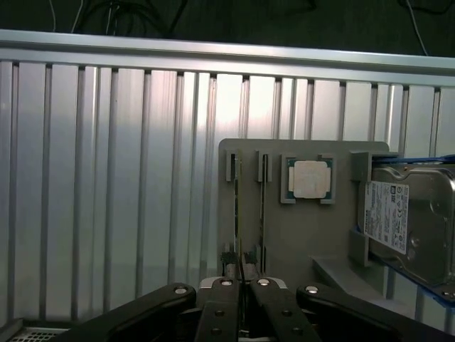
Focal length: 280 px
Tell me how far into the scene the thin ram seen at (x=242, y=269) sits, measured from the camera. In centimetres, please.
12.8 cm.
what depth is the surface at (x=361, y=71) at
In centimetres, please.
34.1 cm.
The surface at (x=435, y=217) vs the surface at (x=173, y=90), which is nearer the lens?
The surface at (x=435, y=217).
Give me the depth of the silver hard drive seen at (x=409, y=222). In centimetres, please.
23.9 cm.
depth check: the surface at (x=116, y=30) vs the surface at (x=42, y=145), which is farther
The surface at (x=116, y=30).
